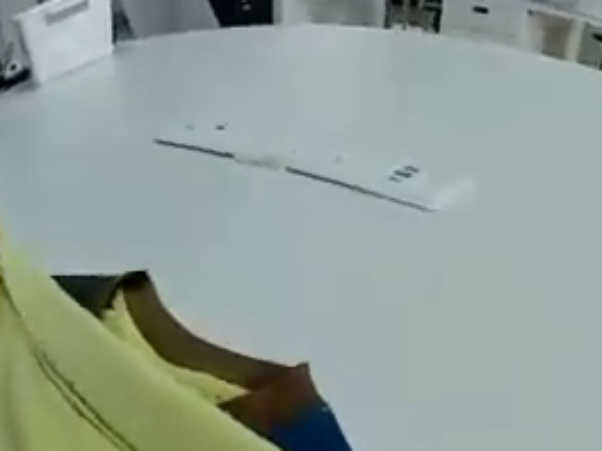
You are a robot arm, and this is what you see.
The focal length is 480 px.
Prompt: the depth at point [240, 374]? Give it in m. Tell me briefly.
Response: The distance between the lens and point [240, 374] is 0.182 m.

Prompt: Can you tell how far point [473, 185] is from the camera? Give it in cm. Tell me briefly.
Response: The distance from the camera to point [473, 185] is 30.5 cm.

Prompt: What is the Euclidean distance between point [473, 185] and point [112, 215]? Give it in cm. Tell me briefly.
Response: The 3D distance between point [473, 185] and point [112, 215] comes to 25.0 cm.

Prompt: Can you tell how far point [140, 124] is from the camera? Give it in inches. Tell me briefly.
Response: Relative to the camera, point [140, 124] sits at a depth of 20.7 in.

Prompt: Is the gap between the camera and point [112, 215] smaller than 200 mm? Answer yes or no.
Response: no

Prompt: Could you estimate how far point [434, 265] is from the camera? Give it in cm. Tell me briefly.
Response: The camera is separated from point [434, 265] by 23.3 cm.

